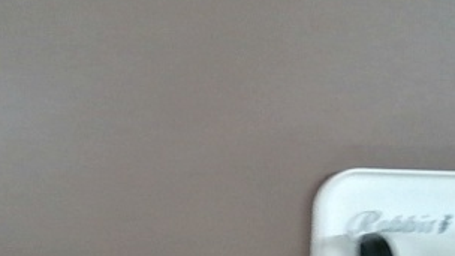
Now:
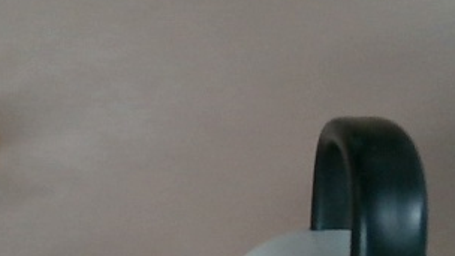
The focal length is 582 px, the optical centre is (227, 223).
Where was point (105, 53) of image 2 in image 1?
out of view
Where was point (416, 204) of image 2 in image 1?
moved
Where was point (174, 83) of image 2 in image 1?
out of view
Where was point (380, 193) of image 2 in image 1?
moved
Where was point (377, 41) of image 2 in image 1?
[76, 3]
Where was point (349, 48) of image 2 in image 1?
[49, 4]
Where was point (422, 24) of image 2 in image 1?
out of view
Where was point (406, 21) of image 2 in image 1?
out of view
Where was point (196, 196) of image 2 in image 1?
out of view
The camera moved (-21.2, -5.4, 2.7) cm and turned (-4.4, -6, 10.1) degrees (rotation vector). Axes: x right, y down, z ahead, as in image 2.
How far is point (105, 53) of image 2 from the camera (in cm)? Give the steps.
Match in image 1: out of view, so can't triangulate
Depth by eye ≈ 42.9 cm
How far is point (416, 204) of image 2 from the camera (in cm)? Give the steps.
Match in image 1: it moved, so can't triangulate
Depth by eye ≈ 11.9 cm
